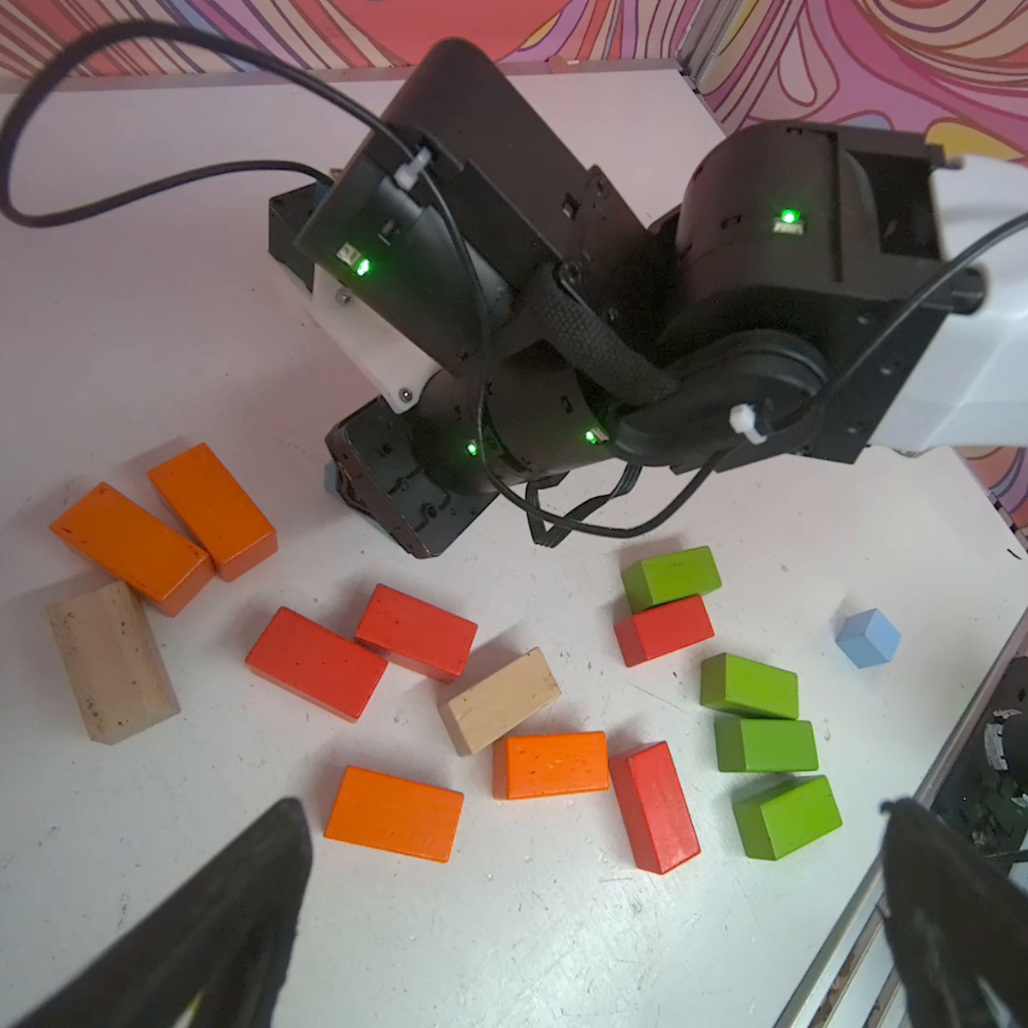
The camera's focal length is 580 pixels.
Next: overall length of the plain wooden block near (101,626). Measure in centimeters. 6.3 cm
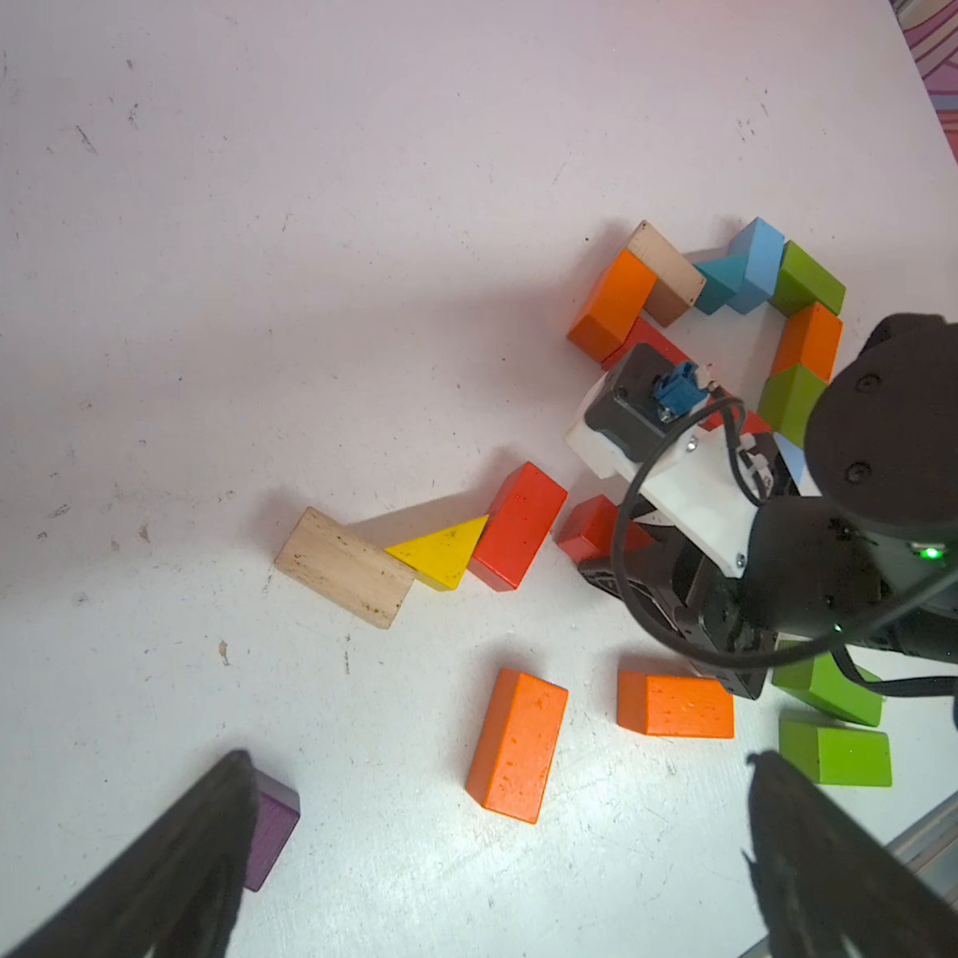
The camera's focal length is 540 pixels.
Next: overall length of the plain wood block near (329,558). Measure in centimeters. 5.8 cm
